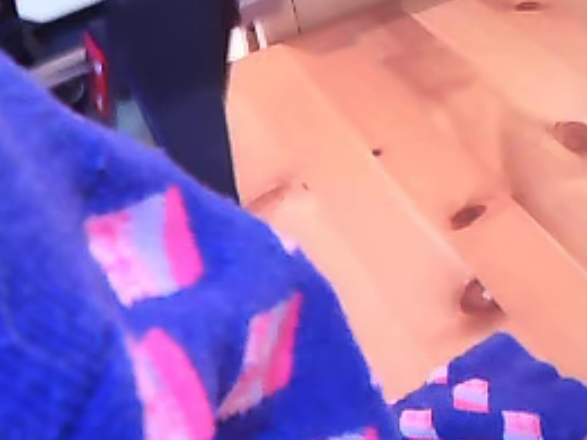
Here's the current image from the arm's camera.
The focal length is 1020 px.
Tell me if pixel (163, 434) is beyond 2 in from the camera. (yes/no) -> Yes.
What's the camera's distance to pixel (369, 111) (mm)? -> 700 mm.
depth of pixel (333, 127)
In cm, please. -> 69 cm.
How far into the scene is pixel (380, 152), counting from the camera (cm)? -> 66 cm.
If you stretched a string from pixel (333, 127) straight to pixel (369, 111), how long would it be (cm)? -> 3 cm.
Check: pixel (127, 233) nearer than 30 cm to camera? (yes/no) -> Yes.
